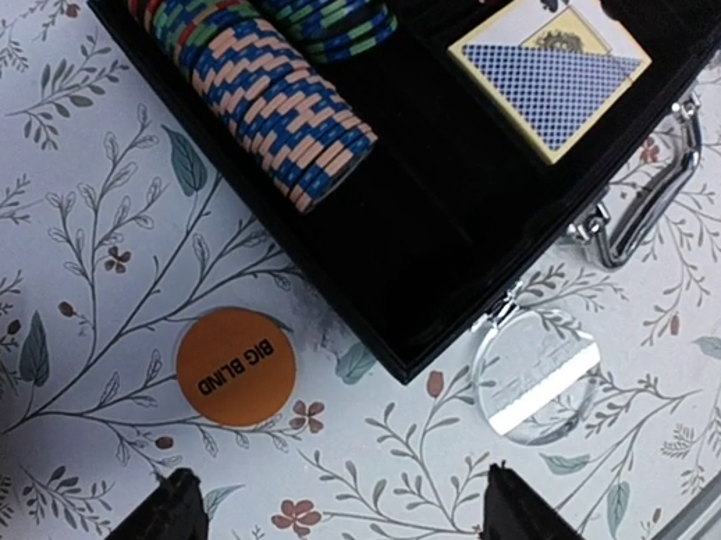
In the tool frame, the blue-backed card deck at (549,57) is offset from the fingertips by 9 centimeters to the right, 9 centimeters up and 14 centimeters forward.
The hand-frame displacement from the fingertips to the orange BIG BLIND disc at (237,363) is 4 centimeters to the left, 3 centimeters down and 8 centimeters forward.
